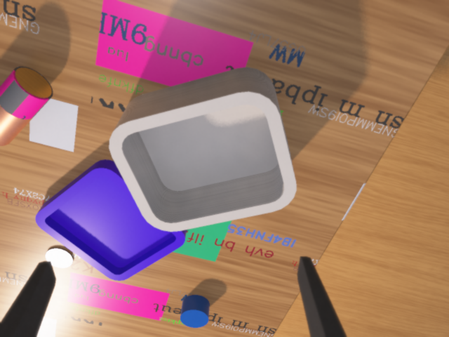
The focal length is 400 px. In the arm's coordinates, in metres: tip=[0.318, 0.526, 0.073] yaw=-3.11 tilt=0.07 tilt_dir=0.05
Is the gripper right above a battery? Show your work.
Battery: at (21, 101)
Going straight down, the gripper lands at: (207, 90)
Error right in the image ≈ -0.111 m
Error up in the image ≈ 0.001 m
Image right, in the arm's axes = (cos(yaw), sin(yaw)) = (cos(-3.11), sin(-3.11)) = (-1.000, -0.032)
Image up, in the arm's axes = (-sin(yaw), cos(yaw)) = (0.032, -1.000)
Move = error right × image right + error up × image up = -0.111 × (-1.000, -0.032) + 0.001 × (0.032, -1.000) = (0.111, 0.003) m
Target = tip + move = (0.318, 0.526) + (0.111, 0.003) = (0.429, 0.529) m
Distance to move = √(0.111² + 0.003²) = 0.111 m
Lined up (within 0.02 m)? 0.111 ≥ 0.02, so no
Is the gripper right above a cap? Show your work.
Cap: at (195, 311)
Going straight down, the gripper lands at: (207, 90)
Error right in the image ≈ -0.012 m
Error up in the image ≈ -0.204 m
Image right, in the arm's axes = (cos(yaw), sin(yaw)) = (cos(-3.11), sin(-3.11)) = (-1.000, -0.032)
Image up, in the arm's axes = (-sin(yaw), cos(yaw)) = (0.032, -1.000)
Move = error right × image right + error up × image up = -0.012 × (-1.000, -0.032) + (-0.204) × (0.032, -1.000) = (0.005, 0.204) m
Target = tip + move = (0.318, 0.526) + (0.005, 0.204) = (0.323, 0.730) m
Distance to move = √(0.005² + 0.204²) = 0.204 m
Lined up (within 0.02 m)? 0.204 ≥ 0.02, so no
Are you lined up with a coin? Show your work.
Coin: at (59, 257)
Going straight down, the gripper lands at: (207, 90)
Error right in the image ≈ -0.130 m
Error up in the image ≈ -0.157 m
Image right, in the arm's axes = (cos(yaw), sin(yaw)) = (cos(-3.11), sin(-3.11)) = (-1.000, -0.032)
Image up, in the arm's axes = (-sin(yaw), cos(yaw)) = (0.032, -1.000)
Move = error right × image right + error up × image up = -0.130 × (-1.000, -0.032) + (-0.157) × (0.032, -1.000) = (0.125, 0.161) m
Target = tip + move = (0.318, 0.526) + (0.125, 0.161) = (0.443, 0.687) m
Distance to move = √(0.125² + 0.161²) = 0.204 m
Lined up (within 0.02 m)? 0.204 ≥ 0.02, so no
